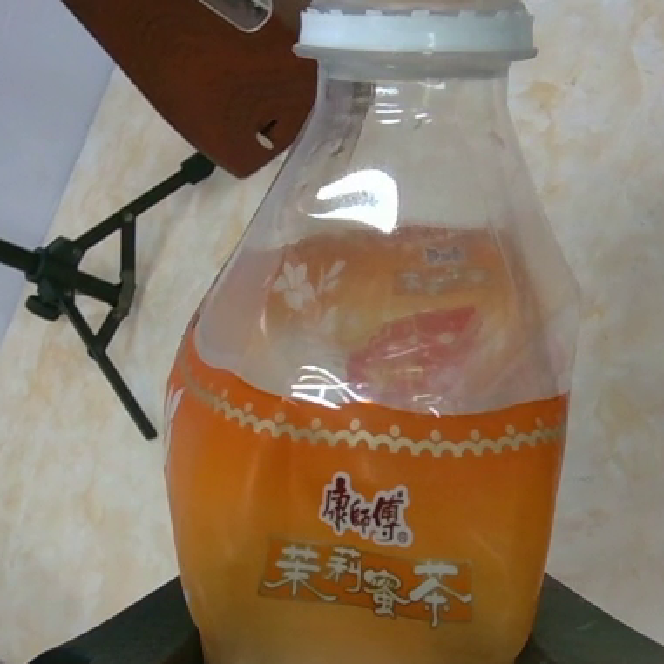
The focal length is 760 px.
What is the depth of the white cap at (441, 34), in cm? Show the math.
Actual size ≈ 2.8 cm
Opposite edges: (300, 33), (532, 35)
Size in pixels = √((532 - 300)² + (35 - 33)²) = 232 px
Depth = focal length × actual size / size in pixels = 760 × 2.8 / 232 = 9.2 cm
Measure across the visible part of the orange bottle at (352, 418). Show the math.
Actual size ≈ 4.7 cm
Opposite edges: (168, 418), (565, 418)
Size in pixels = 565 - 168 = 397 px
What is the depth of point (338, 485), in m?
0.080
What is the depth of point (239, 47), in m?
0.396
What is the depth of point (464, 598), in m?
0.078
